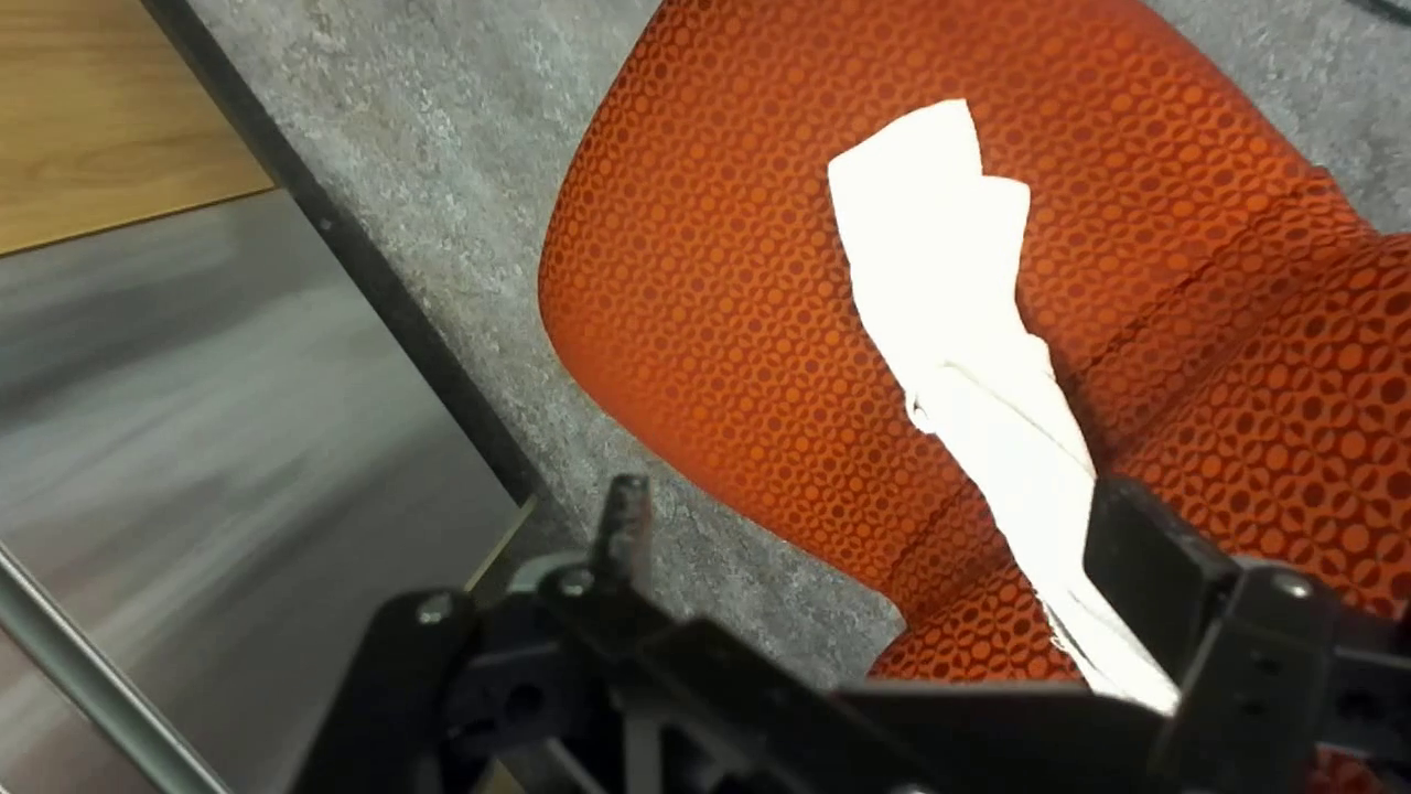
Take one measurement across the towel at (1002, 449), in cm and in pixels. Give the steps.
Physical size ≈ 38.0 cm
Opposite edges: (903, 116), (1062, 650)
Size in pixels = √((1062 - 903)² + (650 - 116)²) = 557 px
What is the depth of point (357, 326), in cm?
122.4
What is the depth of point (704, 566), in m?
1.402
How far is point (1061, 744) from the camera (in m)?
0.087
